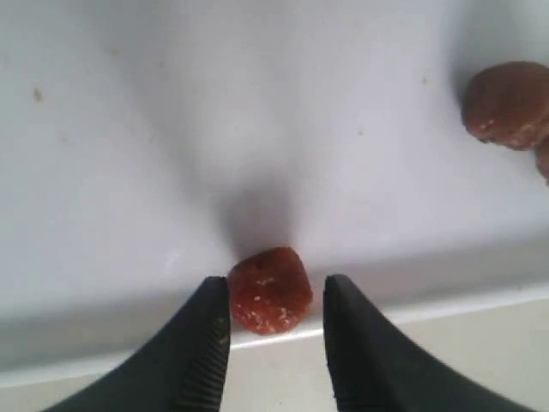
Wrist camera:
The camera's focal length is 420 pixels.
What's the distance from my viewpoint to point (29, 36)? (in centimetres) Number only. 12.3
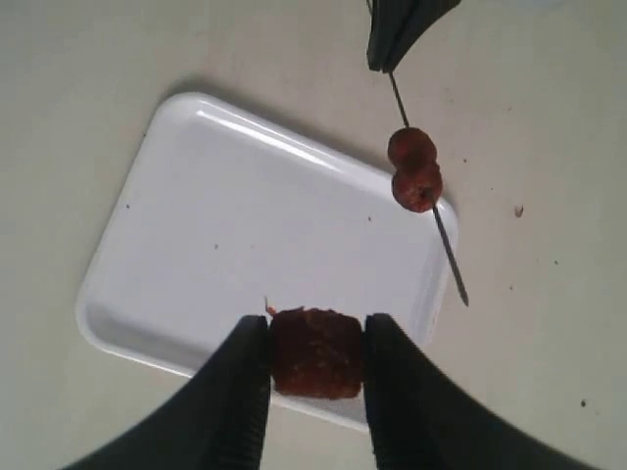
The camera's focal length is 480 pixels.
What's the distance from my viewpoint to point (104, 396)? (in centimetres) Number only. 33.2
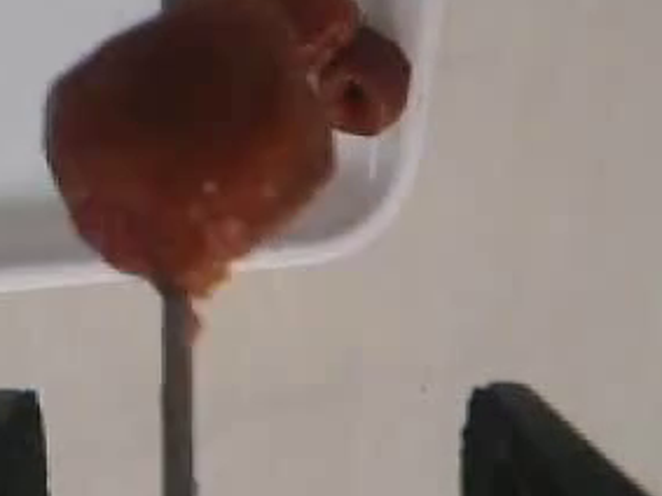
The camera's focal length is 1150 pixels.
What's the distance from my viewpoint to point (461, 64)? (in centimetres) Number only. 32.2
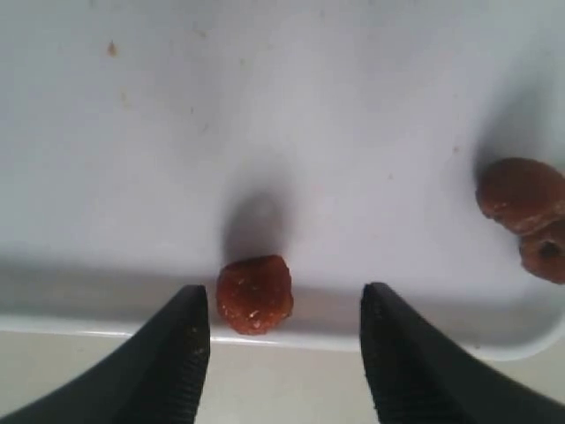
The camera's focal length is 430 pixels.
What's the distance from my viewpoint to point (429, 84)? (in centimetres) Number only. 14.7
